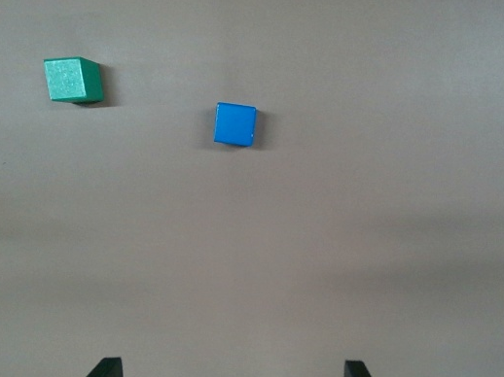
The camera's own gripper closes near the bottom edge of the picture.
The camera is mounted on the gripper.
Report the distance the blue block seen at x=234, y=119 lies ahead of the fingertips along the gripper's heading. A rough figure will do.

Close to 13 in.

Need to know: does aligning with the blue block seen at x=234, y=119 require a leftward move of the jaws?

Yep

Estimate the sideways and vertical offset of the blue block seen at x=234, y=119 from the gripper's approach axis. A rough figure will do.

Go 1 in left and 7 in up.

